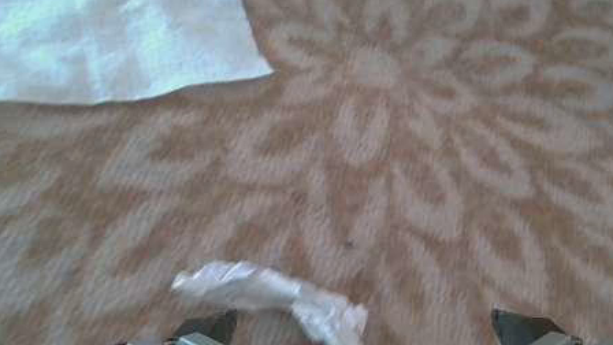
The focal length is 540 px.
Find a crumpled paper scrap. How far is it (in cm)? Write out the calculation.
Pixel: (275, 300)
Opposite edges: (202, 267), (363, 342)
Size in pixels = sqrt((363 - 202)**2 + (342 - 267)**2) = 178 px
True size ~ 8.0 cm
Depth = focal length * true size / size in pixels = 540 * 8.0 / 178 = 24.3 cm
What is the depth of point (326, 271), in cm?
25.6
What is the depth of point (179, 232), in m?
0.248
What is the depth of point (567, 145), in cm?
33.0
